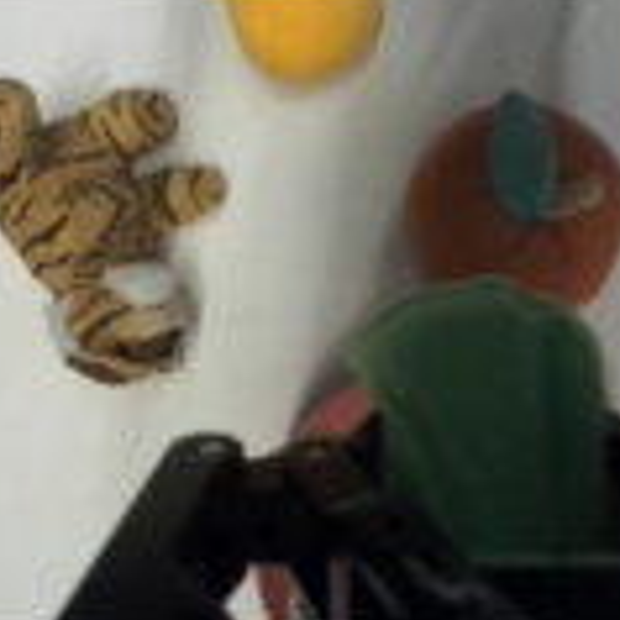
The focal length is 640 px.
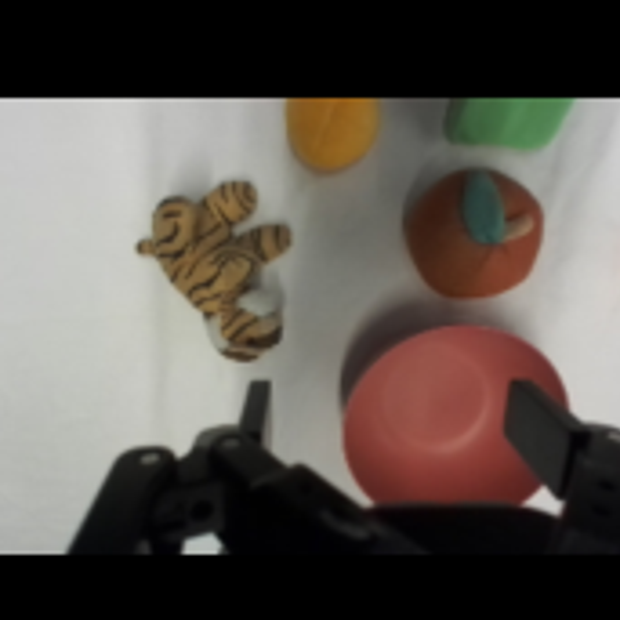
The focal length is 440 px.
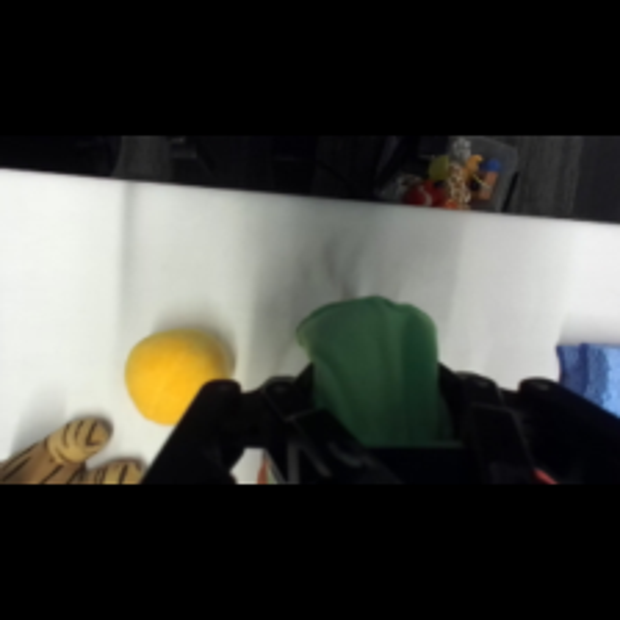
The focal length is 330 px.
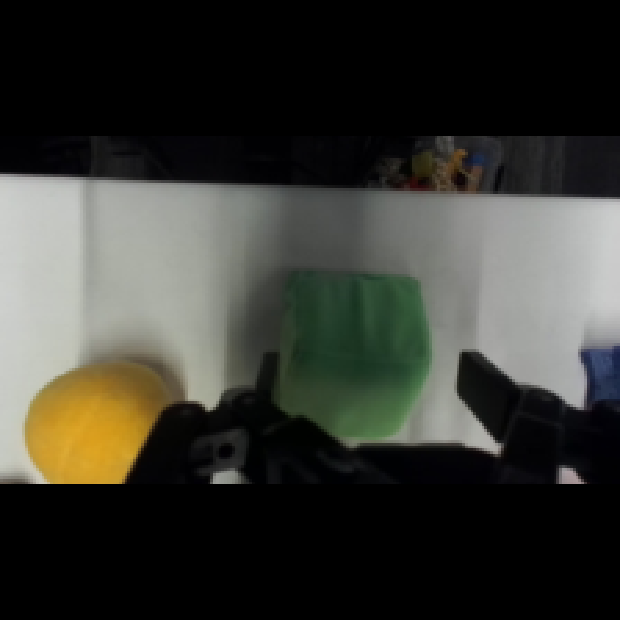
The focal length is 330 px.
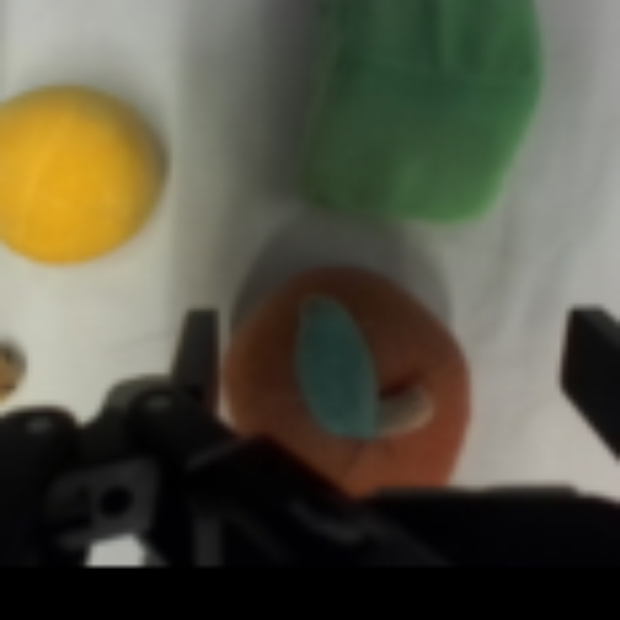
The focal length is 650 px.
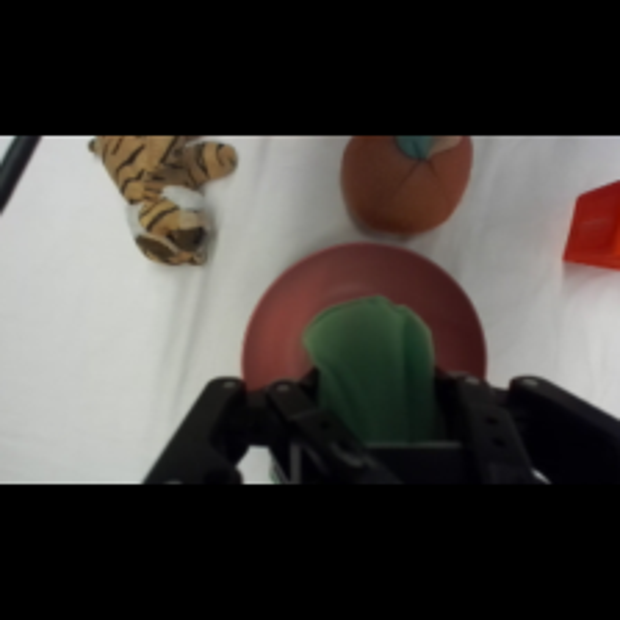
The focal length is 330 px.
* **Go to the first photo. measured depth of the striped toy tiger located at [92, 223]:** 26.5 centimetres
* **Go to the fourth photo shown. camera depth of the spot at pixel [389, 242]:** 21.1 centimetres
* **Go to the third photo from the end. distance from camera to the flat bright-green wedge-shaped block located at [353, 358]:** 17.1 centimetres
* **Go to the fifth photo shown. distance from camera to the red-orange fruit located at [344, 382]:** 21.4 centimetres
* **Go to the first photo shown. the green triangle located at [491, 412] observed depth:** 12.8 centimetres
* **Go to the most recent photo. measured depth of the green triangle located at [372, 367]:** 13.2 centimetres
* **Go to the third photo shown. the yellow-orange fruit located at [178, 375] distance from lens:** 20.5 centimetres
